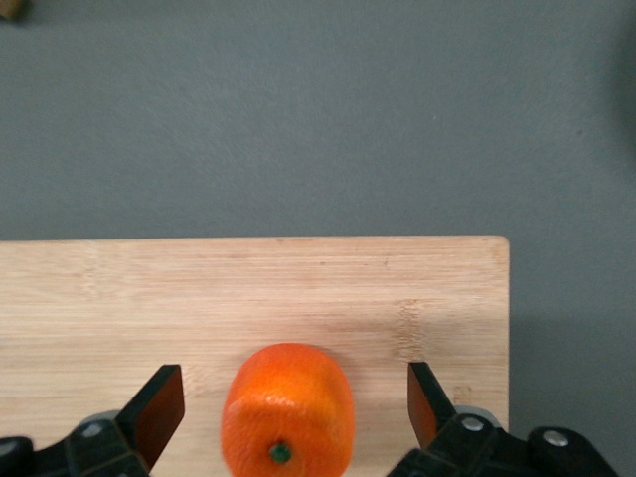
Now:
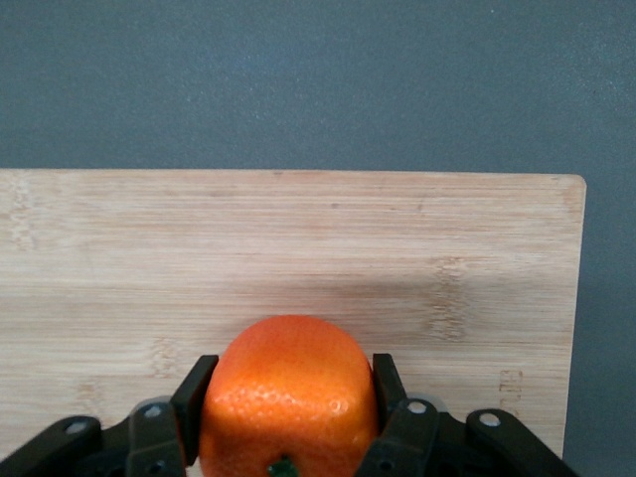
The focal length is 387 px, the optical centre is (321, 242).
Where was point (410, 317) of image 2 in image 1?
[382, 346]
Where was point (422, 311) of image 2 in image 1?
[391, 341]
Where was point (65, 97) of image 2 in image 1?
[122, 186]
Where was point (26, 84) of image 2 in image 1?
[94, 177]
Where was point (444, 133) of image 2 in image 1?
[404, 206]
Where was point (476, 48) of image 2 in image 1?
[425, 143]
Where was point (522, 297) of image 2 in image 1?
[466, 329]
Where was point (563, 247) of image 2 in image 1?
[495, 290]
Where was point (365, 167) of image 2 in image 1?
[345, 232]
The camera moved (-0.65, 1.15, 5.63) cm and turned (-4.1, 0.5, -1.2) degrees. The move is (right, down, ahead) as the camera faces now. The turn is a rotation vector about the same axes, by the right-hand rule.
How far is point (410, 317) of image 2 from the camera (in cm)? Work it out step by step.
Match in image 1: (382, 346)
Lens distortion: small
With the camera's turn undone = (382, 346) rotated by (4.1, -0.5, 1.2) degrees = (376, 318)
Shift in x = 376 - 410 = -34 px
Pixels from centre = 376 - 321 = 55 px
Depth = (focal length × move right - pixels from centre × move ahead) / shift = (387 × (-0.65) - 55 × 5.63) / (-34) = (-251.55 - 309.65) / (-34) = -561.2 / (-34) = 16.5 cm
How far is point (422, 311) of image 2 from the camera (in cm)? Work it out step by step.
Match in image 1: (391, 341)
Lens distortion: small
With the camera's turn undone = (391, 341) rotated by (4.1, -0.5, 1.2) degrees = (385, 313)
Shift in x = 385 - 422 = -37 px
Pixels from centre = 385 - 321 = 64 px
Depth = (focal length × move right - pixels from centre × move ahead) / shift = (387 × (-0.65) - 64 × 5.63) / (-37) = (-251.55 - 360.32) / (-37) = -611.87 / (-37) = 16.5 cm
